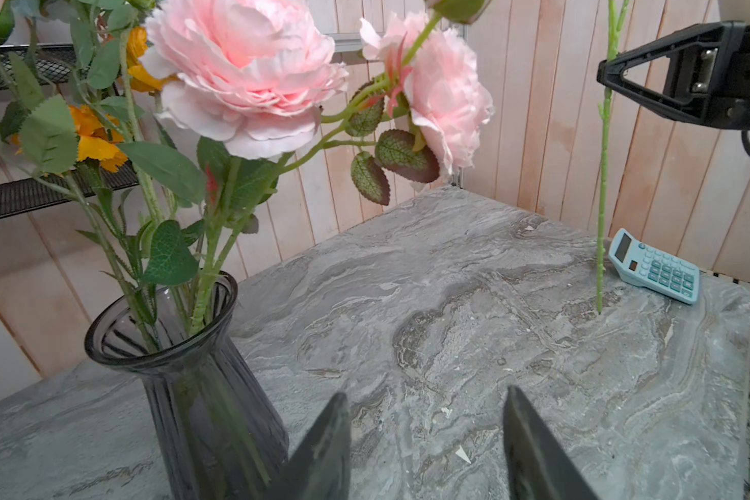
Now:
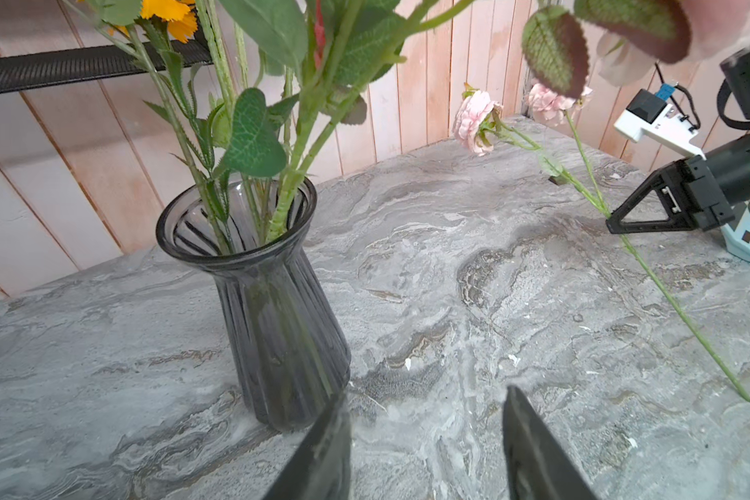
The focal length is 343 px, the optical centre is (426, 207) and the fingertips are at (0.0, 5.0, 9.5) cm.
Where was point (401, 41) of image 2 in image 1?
[275, 177]
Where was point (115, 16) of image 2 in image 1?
[52, 167]
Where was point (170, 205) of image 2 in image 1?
[99, 317]
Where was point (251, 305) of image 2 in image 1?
[180, 402]
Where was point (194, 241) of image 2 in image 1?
[122, 347]
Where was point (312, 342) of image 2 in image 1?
[245, 430]
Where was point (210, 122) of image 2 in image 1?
[139, 237]
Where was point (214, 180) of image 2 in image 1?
[142, 288]
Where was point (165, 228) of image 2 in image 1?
[93, 338]
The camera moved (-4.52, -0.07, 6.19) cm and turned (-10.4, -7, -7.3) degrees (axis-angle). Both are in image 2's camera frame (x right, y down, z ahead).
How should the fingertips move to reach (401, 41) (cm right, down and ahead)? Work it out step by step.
In image 1: (275, 177)
Lens distortion: small
Without the rotation = (275, 177) rotated by (10.4, 7, 7.3) degrees = (327, 99)
Disparity in x = 327 − 401 = -74 px
Pixels from centre = 327 − 426 = -99 px
Depth = (focal length × move right − pixels from centre × move ahead) / disparity = (343 × (-4.52) − (-99) × 6.19) / (-74) = (-1550.36 − (-612.81)) / (-74) = -937.55 / (-74) = 12.7 cm
Right of the camera ≈ -0.9 cm
Down from the camera ≈ -5.8 cm
Offset = (right, down, depth) − fingertips = (-0.9, -5.8, 12.7) − (0.0, 5.0, 9.5) = (-0.9, -10.8, 3.2) cm
Is that point where the fingertips would close? no
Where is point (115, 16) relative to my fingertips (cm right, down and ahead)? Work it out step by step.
In image 1: (52, 167)
Lens distortion: small, but non-square pixels can throw off triangulation
Depth ≈ 19.7 cm
Right of the camera ≈ -17.9 cm
Down from the camera ≈ -10.3 cm
Offset = (right, down, depth) − fingertips = (-17.9, -10.3, 19.7) − (0.0, 5.0, 9.5) = (-17.9, -15.3, 10.2) cm
Is that point where the fingertips would close? no
